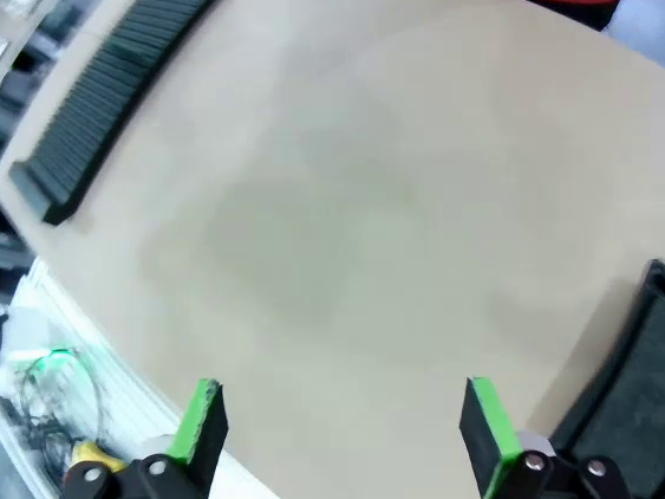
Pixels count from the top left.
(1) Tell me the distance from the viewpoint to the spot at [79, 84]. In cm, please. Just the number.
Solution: 55.7
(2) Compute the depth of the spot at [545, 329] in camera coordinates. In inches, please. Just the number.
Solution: 12.8
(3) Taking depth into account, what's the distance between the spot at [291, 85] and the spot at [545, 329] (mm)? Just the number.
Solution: 361
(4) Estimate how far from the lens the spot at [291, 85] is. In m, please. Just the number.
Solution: 0.454
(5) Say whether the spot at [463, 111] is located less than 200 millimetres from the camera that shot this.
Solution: No
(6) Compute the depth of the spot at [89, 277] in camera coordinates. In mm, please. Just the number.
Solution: 489
